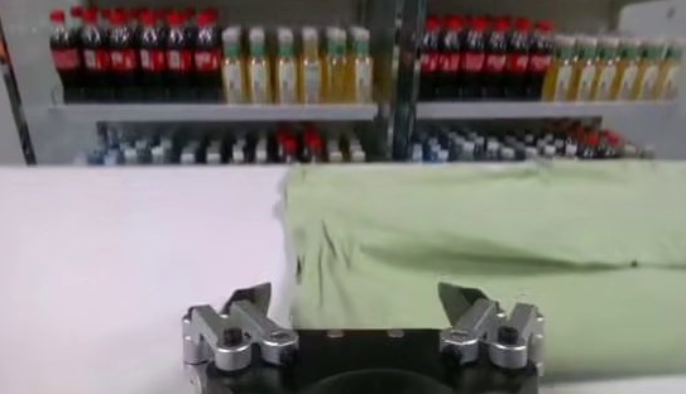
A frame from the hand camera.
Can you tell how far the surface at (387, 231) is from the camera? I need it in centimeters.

Around 37.0 cm.

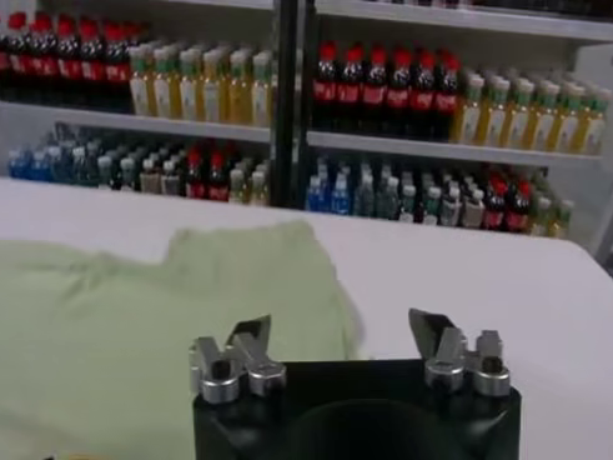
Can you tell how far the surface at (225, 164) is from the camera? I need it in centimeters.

Around 135.0 cm.

